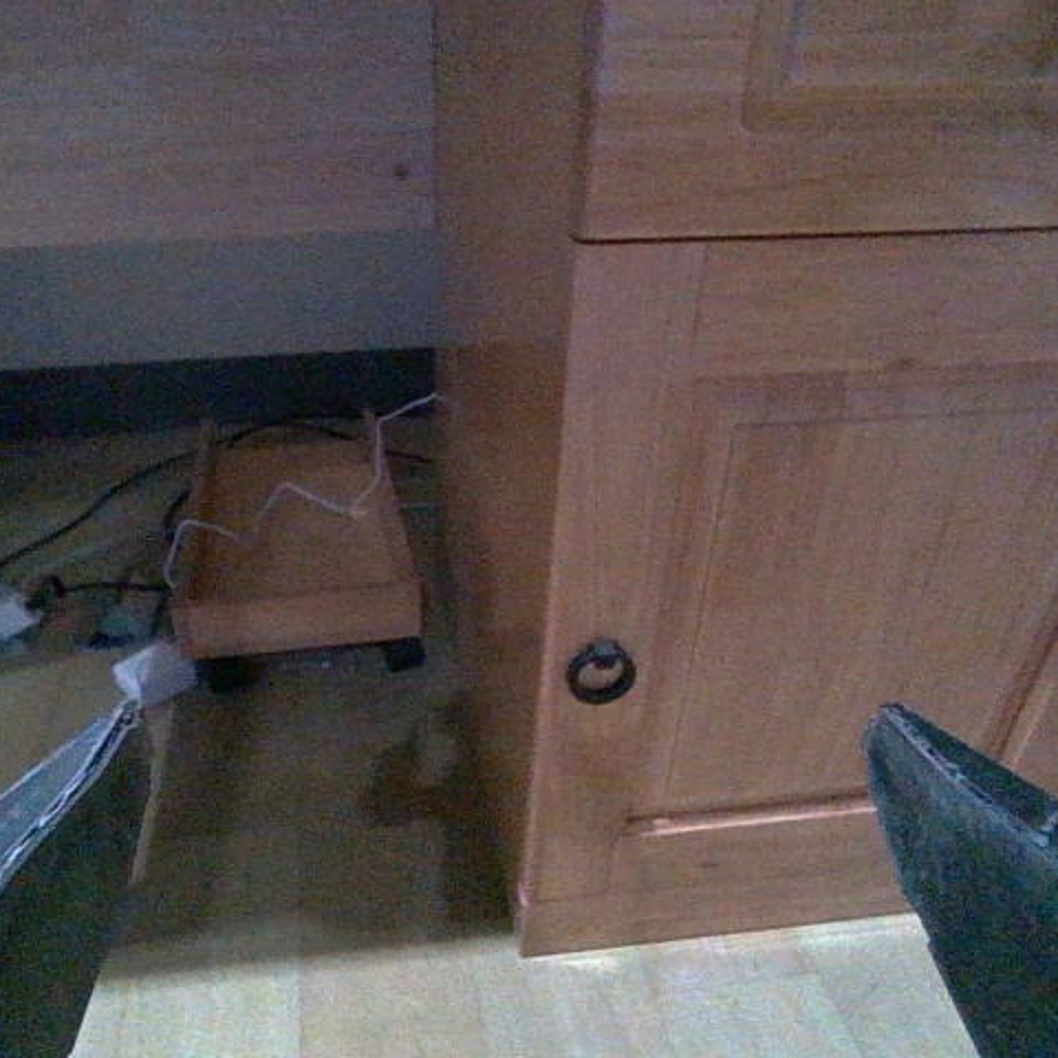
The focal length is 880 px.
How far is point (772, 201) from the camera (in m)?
0.371
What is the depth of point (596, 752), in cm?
54.5
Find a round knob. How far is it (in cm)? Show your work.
Pixel: (600, 673)
Edge pixels: (576, 698), (623, 651)
Span in the image = sqrt((623 - 576)^2 + (698 - 651)^2) = 66 px
Physical span ≈ 4.0 cm
Distance from the camera = focal length * physical span / span in the image = 880 * 4.0 / 66 = 53.3 cm
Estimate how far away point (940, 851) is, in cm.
8.7
